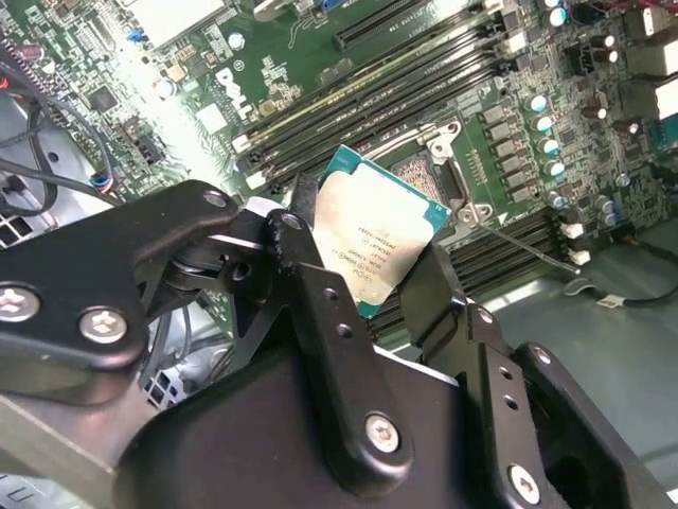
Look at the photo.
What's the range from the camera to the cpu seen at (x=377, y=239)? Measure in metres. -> It's 0.145 m away.
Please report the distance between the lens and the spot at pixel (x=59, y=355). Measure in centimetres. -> Somewhere near 5.4 cm.
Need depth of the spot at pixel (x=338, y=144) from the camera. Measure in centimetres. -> Close to 23.8 cm.
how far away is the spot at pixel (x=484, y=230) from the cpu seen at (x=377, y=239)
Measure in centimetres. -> Roughly 14.5 cm in a straight line.
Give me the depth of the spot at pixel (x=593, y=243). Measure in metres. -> The depth is 0.274 m.
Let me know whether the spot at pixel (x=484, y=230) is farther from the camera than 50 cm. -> nope
